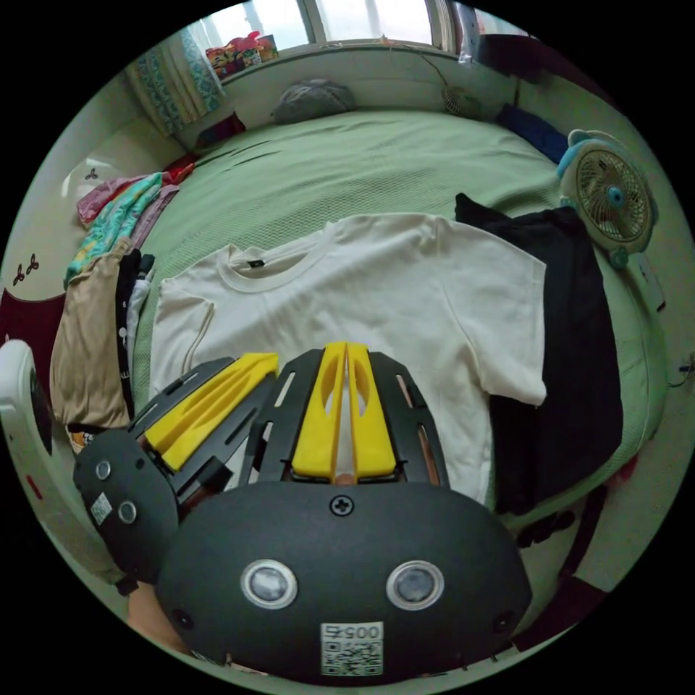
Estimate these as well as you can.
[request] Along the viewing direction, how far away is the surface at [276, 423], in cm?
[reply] I'd say 7.1 centimetres.
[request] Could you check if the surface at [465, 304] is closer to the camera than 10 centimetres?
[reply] no
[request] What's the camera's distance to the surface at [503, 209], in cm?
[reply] 22.7 centimetres from the camera.
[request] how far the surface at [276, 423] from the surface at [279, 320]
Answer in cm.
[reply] Looks like 18.0 centimetres.
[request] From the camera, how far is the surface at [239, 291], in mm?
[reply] 259 millimetres from the camera.
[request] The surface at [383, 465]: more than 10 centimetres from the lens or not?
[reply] no
